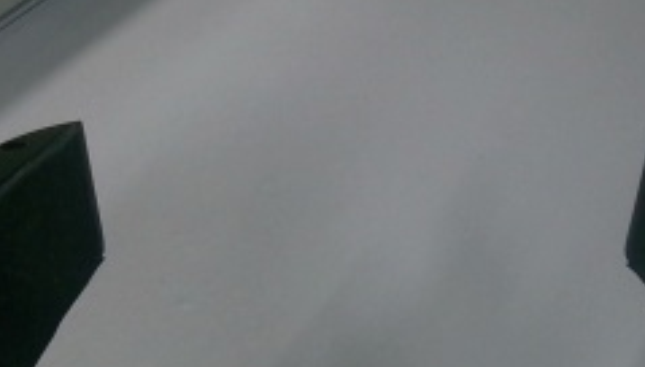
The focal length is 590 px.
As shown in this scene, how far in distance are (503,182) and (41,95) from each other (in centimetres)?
16.1

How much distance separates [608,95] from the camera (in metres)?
0.186

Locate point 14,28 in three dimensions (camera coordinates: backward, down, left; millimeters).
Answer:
(-231, -62, 123)

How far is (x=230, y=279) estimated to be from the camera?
0.529 feet

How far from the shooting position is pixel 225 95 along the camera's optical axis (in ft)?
0.657

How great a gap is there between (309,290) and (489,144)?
0.235 ft

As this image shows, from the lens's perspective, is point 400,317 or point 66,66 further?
point 66,66

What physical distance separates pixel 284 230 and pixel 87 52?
0.367 ft

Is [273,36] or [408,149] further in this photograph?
[273,36]

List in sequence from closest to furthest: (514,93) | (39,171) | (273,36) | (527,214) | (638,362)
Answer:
1. (39,171)
2. (638,362)
3. (527,214)
4. (514,93)
5. (273,36)

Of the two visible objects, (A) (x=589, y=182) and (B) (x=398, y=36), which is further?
(B) (x=398, y=36)

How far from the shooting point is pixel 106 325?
0.515 ft

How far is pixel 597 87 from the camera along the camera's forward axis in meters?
0.188

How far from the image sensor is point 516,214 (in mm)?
165

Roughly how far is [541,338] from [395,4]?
132mm

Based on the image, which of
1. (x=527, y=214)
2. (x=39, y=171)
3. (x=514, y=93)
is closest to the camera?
(x=39, y=171)

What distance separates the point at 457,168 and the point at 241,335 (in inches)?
3.10

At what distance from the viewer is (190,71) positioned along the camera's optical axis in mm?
209

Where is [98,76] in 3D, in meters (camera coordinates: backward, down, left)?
(-0.212, -0.039, 0.081)

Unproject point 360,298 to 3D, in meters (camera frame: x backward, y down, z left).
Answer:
(-0.155, 0.030, -0.010)

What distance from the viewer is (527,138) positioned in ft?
0.587

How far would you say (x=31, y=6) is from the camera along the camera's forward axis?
0.235 m

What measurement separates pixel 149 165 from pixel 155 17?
2.89 inches
